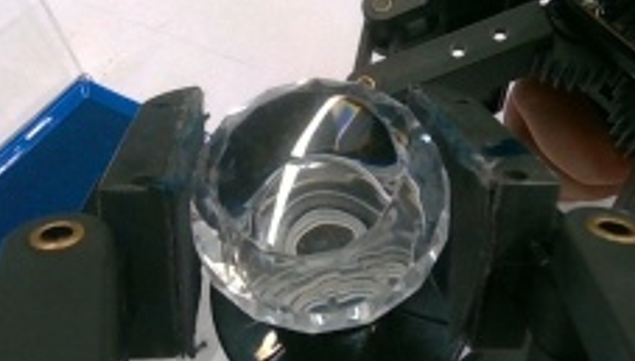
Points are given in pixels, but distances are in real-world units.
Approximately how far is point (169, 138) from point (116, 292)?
0.028 metres

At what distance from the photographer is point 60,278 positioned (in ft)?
0.220

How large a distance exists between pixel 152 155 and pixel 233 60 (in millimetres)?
247

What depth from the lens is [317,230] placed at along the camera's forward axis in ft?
0.292

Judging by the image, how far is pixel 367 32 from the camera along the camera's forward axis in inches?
6.06

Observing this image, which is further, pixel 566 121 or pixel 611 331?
pixel 566 121

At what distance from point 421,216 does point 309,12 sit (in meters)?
0.292

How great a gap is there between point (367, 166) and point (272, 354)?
0.037 metres

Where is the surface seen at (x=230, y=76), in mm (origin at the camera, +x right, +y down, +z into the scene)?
(-46, -54, 315)

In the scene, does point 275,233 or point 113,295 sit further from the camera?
point 275,233

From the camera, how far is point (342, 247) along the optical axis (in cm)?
8.8

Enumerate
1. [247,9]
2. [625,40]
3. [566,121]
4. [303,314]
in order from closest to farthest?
[303,314] < [625,40] < [566,121] < [247,9]

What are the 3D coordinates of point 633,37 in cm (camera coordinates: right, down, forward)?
(6.8, -3.1, 13.5)

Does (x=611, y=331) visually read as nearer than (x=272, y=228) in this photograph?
Yes

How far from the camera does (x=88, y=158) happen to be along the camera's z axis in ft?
0.818

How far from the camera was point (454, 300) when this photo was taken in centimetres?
9.7

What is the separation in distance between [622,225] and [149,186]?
2.35 inches

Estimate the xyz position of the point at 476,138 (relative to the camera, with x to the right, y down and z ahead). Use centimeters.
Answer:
(2.3, -0.6, 9.2)

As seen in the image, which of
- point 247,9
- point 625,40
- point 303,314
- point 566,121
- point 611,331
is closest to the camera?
point 611,331

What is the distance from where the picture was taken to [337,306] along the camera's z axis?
86 millimetres

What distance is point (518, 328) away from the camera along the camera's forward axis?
0.293 ft

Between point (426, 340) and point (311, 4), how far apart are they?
11.59 inches

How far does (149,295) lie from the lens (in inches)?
3.21
